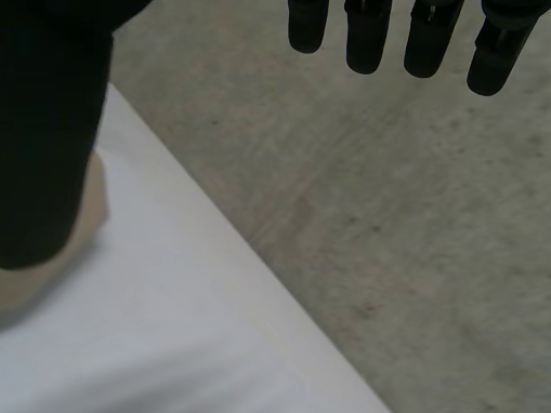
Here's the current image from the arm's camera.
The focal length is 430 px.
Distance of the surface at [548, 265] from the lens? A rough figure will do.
53 cm
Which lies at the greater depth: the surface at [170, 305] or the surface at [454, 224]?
The surface at [454, 224]
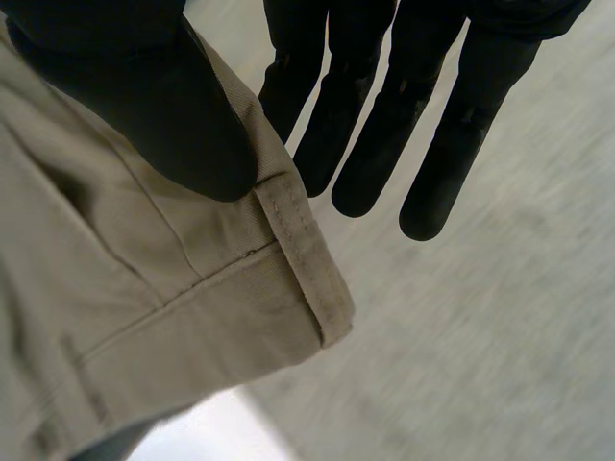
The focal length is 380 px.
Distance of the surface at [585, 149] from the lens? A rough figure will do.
59 cm
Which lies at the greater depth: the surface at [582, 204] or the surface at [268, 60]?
The surface at [268, 60]
